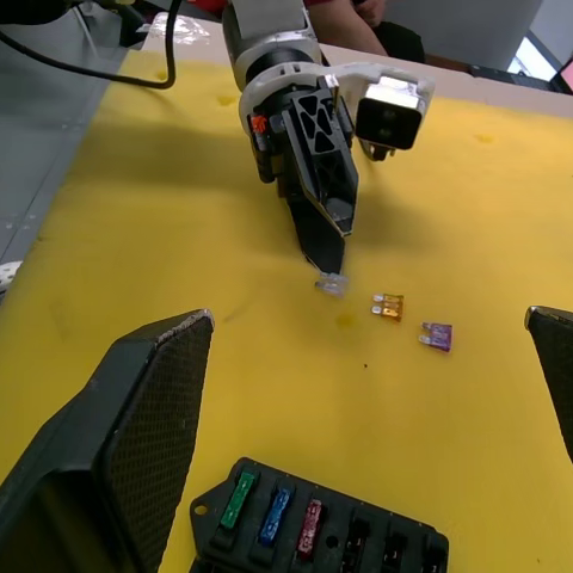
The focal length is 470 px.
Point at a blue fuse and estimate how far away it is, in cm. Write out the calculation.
Pixel: (272, 515)
Edges: (264, 544), (285, 489)
Apparent size = sqrt((285 - 264)**2 + (544 - 489)**2) = 59 px
Real size ~ 2.0 cm
Depth = focal length * real size / apparent size = 470 * 2.0 / 59 = 15.9 cm
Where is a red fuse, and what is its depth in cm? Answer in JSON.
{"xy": [308, 528], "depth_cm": 16.8}
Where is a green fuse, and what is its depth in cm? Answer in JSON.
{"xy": [234, 503], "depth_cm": 17.5}
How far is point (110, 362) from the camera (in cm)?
7.2
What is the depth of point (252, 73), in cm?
29.6
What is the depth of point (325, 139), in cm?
26.5
